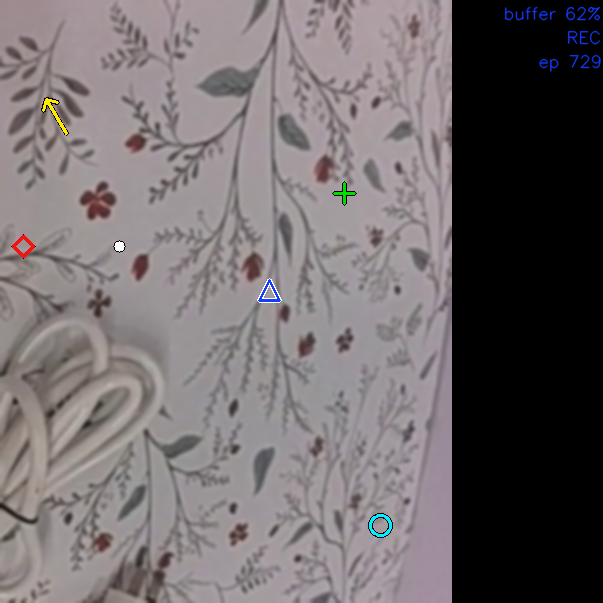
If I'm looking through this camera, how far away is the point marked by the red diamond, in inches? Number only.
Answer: 10.6
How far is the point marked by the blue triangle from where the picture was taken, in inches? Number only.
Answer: 15.0
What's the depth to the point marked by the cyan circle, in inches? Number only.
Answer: 21.9
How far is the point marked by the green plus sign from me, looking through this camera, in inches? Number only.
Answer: 16.0
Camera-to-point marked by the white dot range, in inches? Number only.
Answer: 12.0
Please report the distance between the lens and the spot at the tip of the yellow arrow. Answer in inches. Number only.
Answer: 10.3
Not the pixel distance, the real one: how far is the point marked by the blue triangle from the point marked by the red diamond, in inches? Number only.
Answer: 6.1
